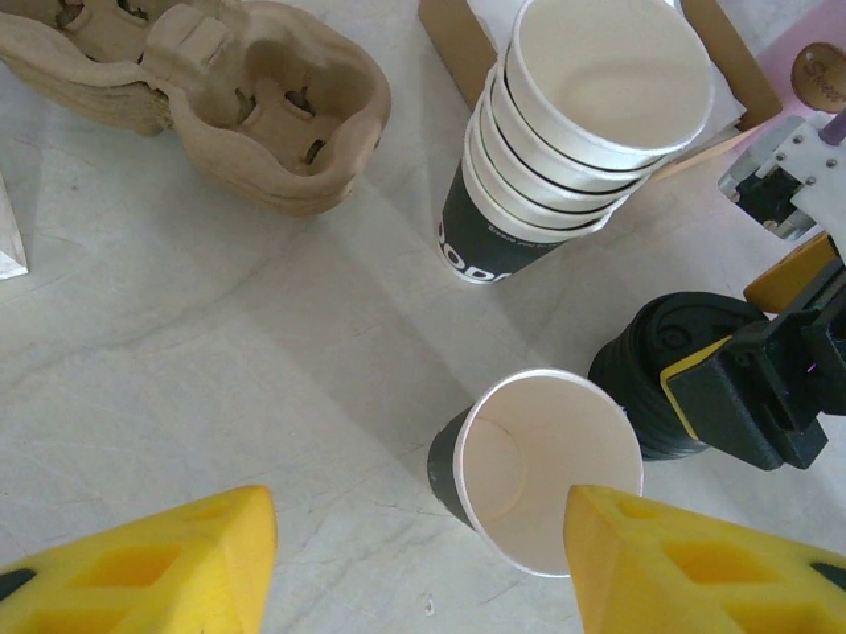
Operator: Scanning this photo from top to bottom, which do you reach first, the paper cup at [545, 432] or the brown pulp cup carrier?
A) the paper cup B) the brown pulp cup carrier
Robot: B
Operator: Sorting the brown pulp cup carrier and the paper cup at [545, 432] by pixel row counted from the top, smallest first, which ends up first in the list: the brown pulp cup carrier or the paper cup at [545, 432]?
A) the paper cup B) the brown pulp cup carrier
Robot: B
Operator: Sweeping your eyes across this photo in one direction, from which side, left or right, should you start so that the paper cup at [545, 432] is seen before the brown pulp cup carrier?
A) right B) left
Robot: A
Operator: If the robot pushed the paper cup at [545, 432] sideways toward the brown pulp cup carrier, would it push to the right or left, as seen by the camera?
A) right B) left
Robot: B
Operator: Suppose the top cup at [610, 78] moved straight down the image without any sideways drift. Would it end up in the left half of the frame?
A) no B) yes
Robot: A
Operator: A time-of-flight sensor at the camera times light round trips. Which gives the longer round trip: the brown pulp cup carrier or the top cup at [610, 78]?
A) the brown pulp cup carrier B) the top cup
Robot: A
